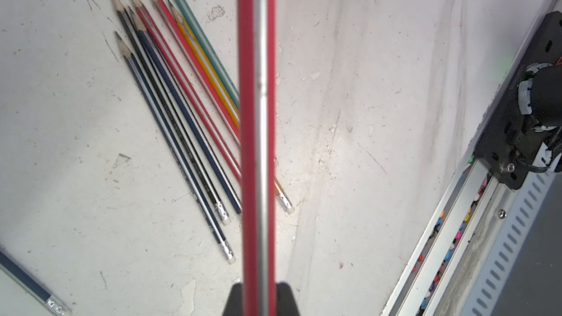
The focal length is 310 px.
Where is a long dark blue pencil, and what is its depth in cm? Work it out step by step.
Position in the image: (142, 82)
Edges: (118, 34), (234, 262)
Apparent size = √((234 − 118)² + (262 − 34)²) = 256 px
True size ≈ 18.5 cm
Depth = focal length × true size ÷ apparent size = 310 × 18.5 ÷ 256 = 22.4 cm
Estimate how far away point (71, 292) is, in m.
0.215
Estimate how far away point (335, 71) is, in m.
0.279
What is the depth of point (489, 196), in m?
0.342
